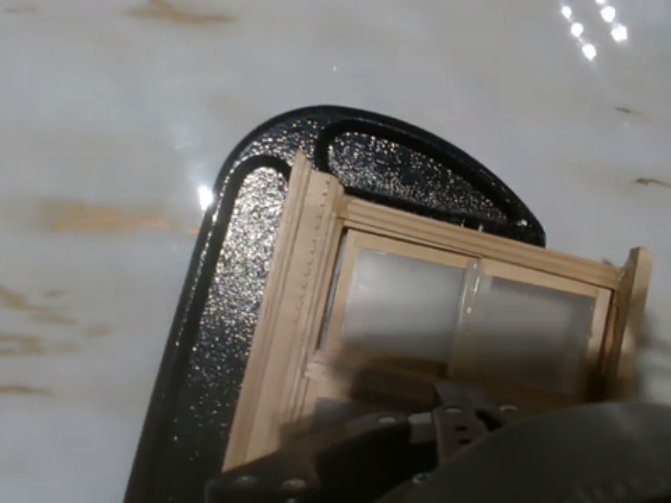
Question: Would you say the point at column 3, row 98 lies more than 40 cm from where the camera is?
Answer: No.

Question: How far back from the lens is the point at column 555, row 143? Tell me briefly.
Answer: 28.7 cm, roughly.

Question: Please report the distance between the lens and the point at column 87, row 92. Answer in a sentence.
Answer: The camera is 27.1 cm from the point at column 87, row 92.

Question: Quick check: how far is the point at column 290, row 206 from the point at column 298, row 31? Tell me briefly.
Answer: 8.8 cm or so.

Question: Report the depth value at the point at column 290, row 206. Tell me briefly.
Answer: Roughly 24.2 cm.

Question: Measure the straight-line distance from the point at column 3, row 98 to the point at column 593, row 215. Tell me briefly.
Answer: About 26.1 cm, straight-line.

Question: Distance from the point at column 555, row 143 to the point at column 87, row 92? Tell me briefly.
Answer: Close to 20.6 cm.

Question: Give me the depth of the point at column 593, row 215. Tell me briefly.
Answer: About 28.6 cm.

